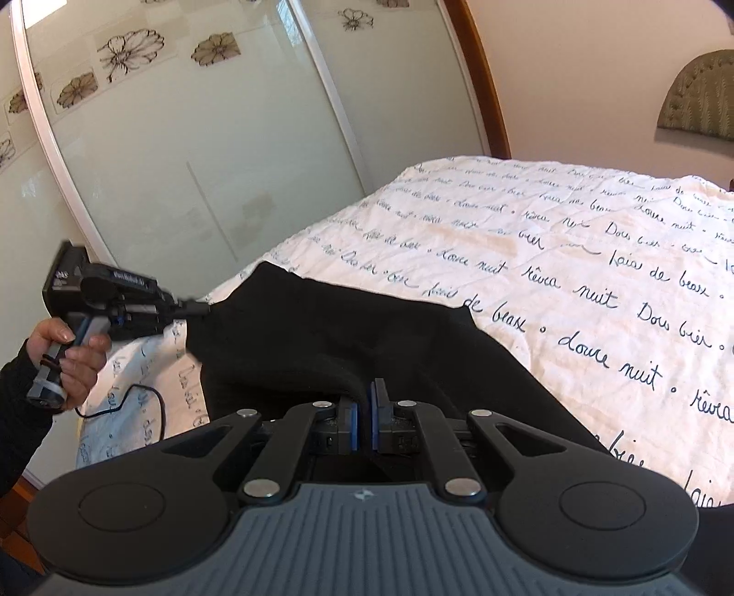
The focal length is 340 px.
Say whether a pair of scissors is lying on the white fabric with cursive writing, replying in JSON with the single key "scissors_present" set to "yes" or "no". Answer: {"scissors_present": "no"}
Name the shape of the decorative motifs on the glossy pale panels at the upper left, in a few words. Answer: flower-shaped
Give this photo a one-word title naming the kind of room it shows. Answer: Bedroom
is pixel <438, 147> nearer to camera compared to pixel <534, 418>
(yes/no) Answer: No
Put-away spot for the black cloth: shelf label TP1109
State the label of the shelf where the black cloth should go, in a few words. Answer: shelf TP1109
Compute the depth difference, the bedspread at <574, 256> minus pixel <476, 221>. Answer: Around -5.3 in
